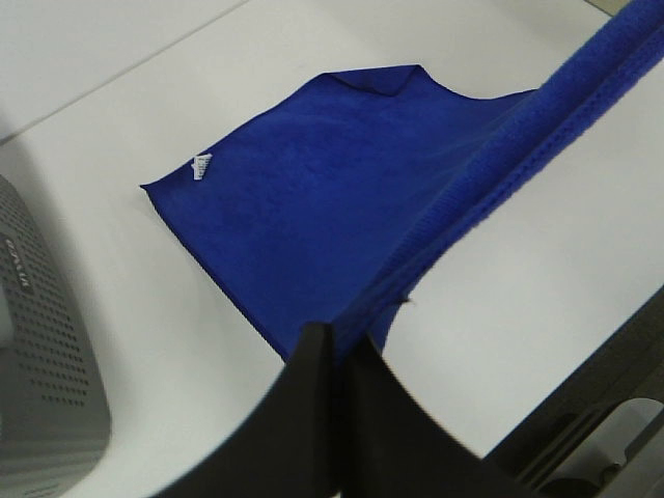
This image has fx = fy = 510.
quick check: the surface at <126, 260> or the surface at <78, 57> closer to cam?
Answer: surface at <126, 260>
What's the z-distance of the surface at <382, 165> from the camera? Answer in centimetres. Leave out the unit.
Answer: 55.7
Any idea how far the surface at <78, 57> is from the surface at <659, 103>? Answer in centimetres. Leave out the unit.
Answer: 67.1
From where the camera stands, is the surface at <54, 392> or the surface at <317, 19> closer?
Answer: surface at <54, 392>
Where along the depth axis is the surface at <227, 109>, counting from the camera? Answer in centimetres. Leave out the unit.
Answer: 59.1
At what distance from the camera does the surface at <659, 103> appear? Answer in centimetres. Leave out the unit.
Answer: 57.0
